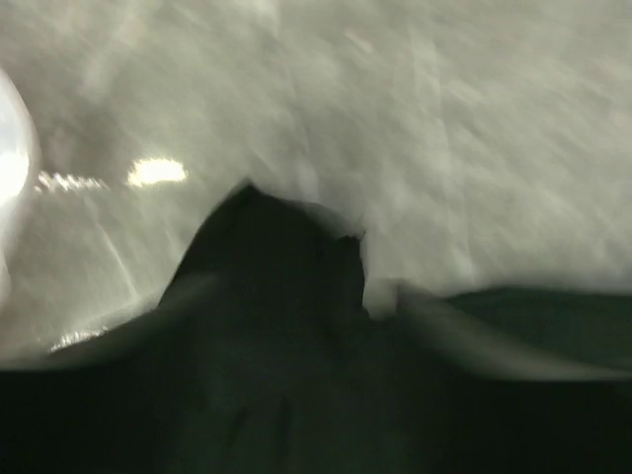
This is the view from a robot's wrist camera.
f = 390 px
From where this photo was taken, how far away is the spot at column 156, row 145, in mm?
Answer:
around 223 millimeters
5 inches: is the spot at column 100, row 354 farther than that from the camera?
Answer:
no
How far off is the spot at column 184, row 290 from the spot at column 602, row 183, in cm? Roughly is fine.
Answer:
around 34 centimeters
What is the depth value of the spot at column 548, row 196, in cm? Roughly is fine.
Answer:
around 30 centimeters
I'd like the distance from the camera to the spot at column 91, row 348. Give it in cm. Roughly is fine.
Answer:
around 8 centimeters
